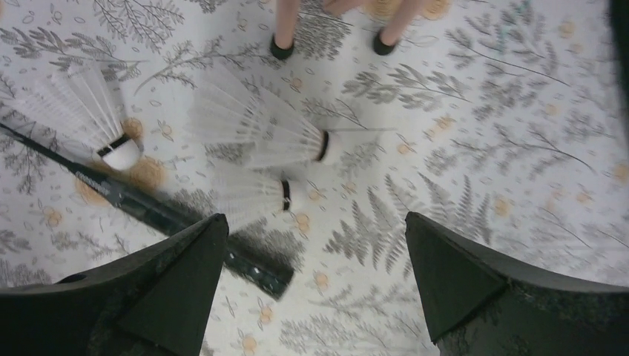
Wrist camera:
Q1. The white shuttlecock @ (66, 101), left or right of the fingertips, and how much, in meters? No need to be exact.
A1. left 0.17

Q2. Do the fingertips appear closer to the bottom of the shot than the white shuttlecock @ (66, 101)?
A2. yes

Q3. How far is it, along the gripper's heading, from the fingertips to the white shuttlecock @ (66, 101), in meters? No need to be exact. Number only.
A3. 0.10

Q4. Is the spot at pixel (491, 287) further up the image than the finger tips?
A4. no

